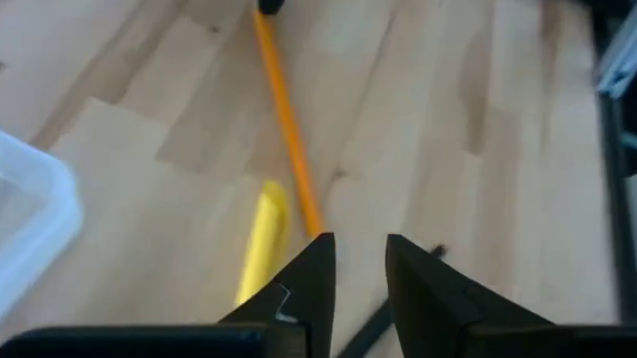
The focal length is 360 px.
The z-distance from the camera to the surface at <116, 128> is 19cm.
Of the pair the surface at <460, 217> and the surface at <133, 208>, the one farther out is the surface at <460, 217>.
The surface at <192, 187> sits 18cm from the camera.
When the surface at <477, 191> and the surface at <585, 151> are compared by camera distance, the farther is the surface at <585, 151>.
